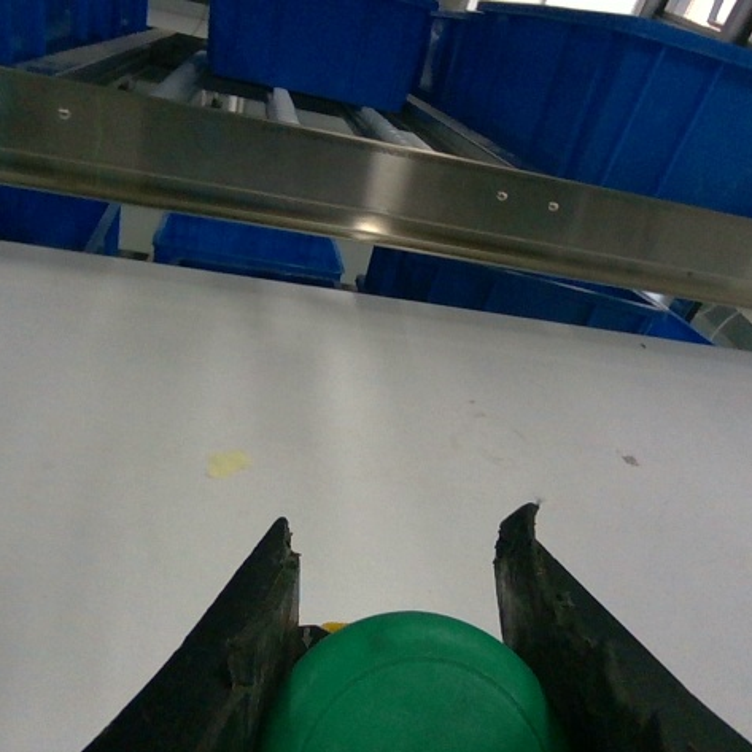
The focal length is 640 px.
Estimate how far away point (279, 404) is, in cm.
53.5
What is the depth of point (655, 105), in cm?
60.5
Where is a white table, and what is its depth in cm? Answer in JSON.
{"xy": [139, 396], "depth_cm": 50.3}
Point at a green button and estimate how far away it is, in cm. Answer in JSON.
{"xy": [410, 693], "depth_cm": 7.1}
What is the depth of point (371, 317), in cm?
67.2
